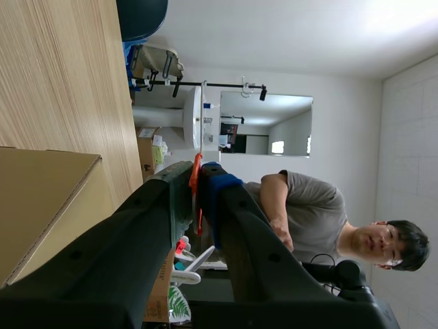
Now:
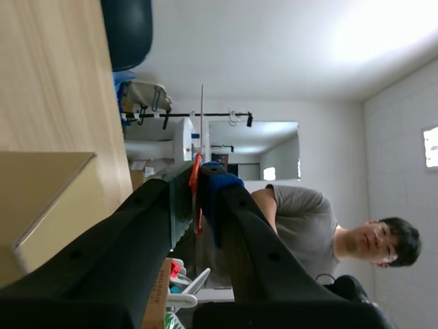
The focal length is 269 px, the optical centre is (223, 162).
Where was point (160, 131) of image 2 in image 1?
[170, 99]
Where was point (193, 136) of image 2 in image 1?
[204, 105]
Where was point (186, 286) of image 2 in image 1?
[190, 262]
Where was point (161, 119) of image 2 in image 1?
[171, 87]
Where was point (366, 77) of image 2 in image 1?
[391, 54]
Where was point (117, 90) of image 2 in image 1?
[127, 54]
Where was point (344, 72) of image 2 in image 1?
[368, 47]
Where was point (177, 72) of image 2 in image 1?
[190, 37]
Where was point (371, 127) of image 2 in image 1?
[389, 108]
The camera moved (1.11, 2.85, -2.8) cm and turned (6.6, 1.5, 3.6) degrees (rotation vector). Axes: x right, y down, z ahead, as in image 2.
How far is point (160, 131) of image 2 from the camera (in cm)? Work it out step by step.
Match in image 1: (170, 99)
Lens distortion: small
Without the rotation = (170, 99) rotated by (-6.6, -1.5, -3.6) degrees = (161, 134)
Shift in y = 134 - 131 = 3 px, too small to triangulate
Depth by eye ≈ 242.8 cm
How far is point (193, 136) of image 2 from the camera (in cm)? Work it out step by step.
Match in image 1: (204, 105)
Lens distortion: small
Without the rotation = (204, 105) rotated by (-6.6, -1.5, -3.6) degrees = (195, 138)
Shift in x = 195 - 193 = 2 px, too small to triangulate
Depth by eye ≈ 250.7 cm
